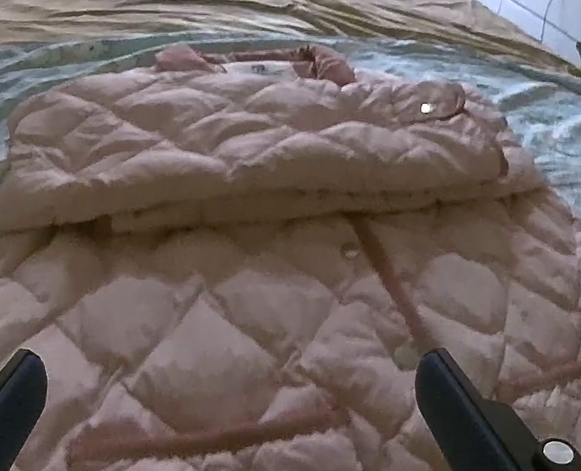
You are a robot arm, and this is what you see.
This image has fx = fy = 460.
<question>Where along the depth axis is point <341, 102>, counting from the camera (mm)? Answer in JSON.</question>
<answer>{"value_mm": 406}</answer>
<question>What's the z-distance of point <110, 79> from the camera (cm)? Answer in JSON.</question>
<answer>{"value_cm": 38.1}</answer>
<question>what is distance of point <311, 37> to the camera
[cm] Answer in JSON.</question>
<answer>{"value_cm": 70.2}</answer>
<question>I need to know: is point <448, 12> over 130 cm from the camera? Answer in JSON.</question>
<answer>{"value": false}</answer>
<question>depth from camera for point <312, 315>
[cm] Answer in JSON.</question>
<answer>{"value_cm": 27.5}</answer>
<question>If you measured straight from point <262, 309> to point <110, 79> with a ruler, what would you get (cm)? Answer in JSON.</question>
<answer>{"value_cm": 26.5}</answer>
